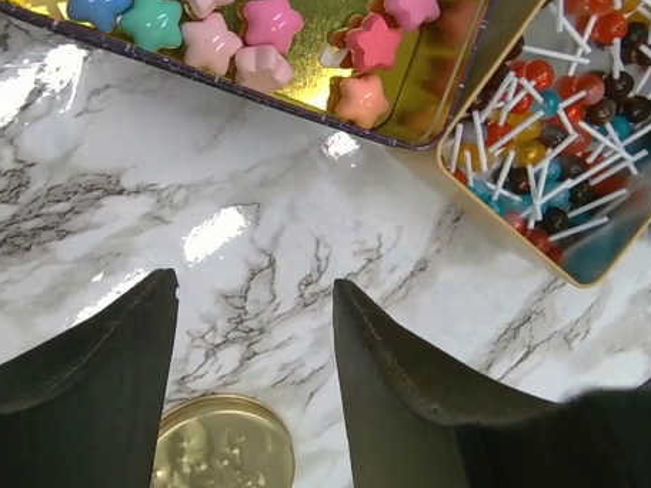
Would you say the gold tin at <224, 464> is left or right of the gripper? -> left
